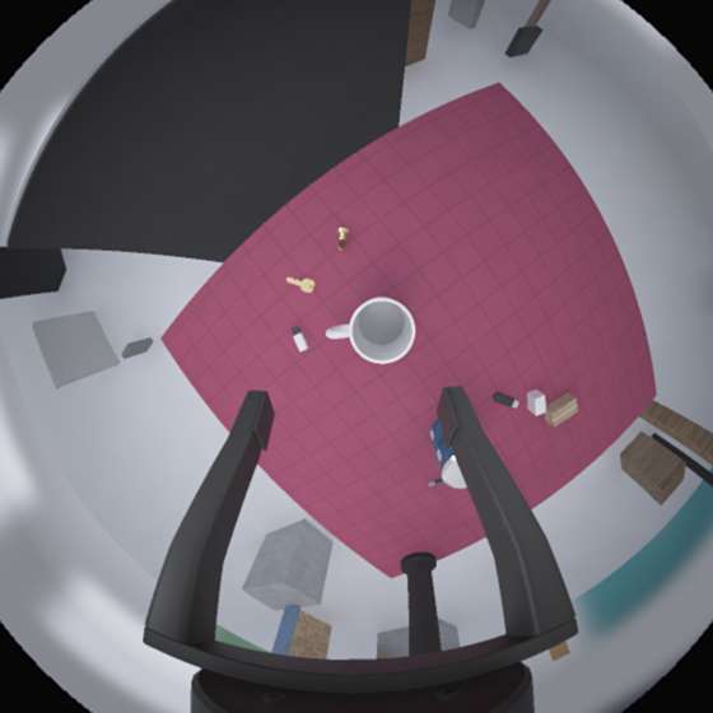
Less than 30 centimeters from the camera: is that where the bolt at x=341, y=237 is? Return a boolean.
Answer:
false
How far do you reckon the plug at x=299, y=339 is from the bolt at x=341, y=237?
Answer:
Just about 0.168 meters.
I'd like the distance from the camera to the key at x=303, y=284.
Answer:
It's about 0.410 meters away.
